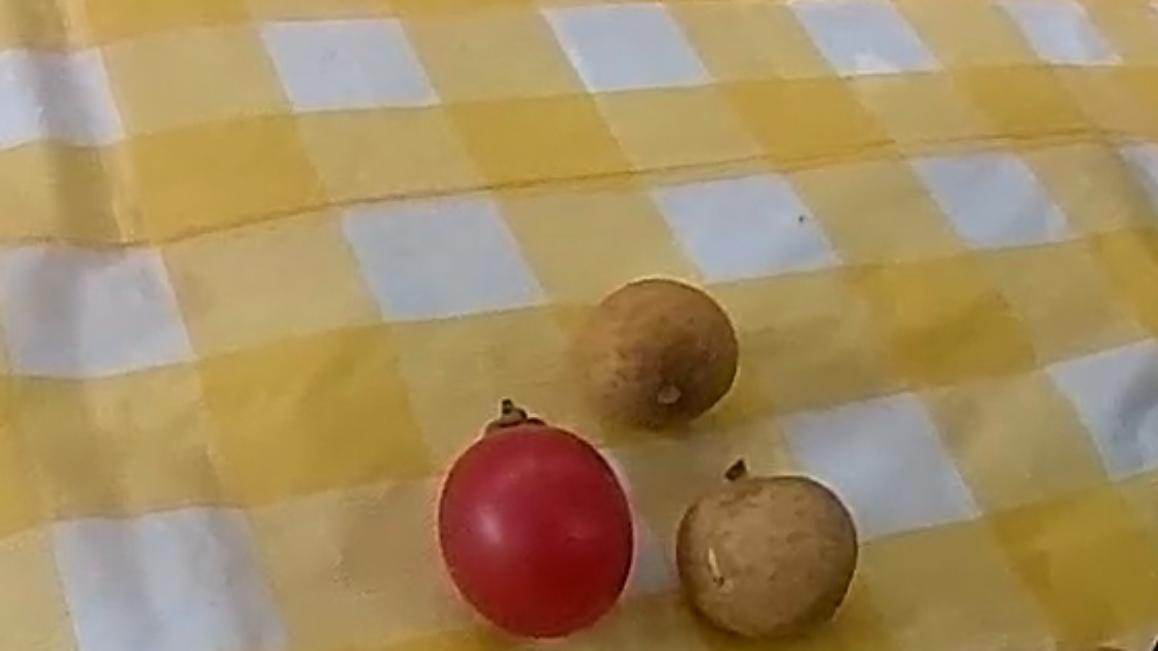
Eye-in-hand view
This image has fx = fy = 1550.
Question: Estimate the width of the red cherry tomato at x=536, y=523: is it above 7 cm?
1: Yes
2: No
Answer: 2

Question: With the red cherry tomato at x=536, y=523 as the reference, is the small brown fruit at x=766, y=542 to its left or right in the image?
1: left
2: right
Answer: 2

Question: Is a gripper opening of 4 cm wide enough to fit around the small brown fruit at x=766, y=542?
1: Yes
2: No
Answer: 1

